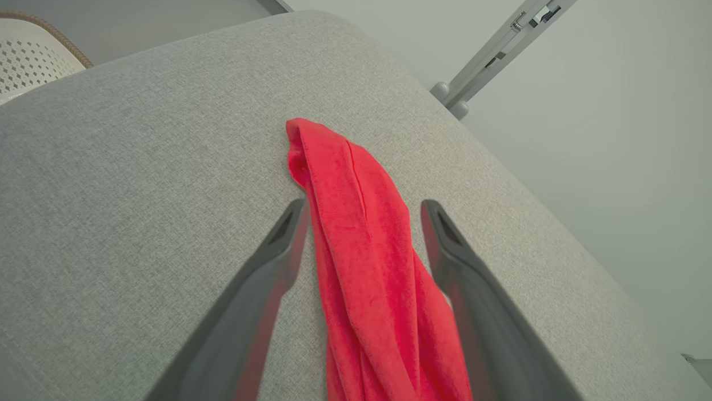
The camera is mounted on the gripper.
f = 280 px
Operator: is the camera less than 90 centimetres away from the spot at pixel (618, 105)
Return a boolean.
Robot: True
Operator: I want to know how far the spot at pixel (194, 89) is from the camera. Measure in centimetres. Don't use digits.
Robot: Twenty-four centimetres
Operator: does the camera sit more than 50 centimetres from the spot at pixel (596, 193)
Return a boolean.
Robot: True
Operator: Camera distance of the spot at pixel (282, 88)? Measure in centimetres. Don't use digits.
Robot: Twenty-eight centimetres
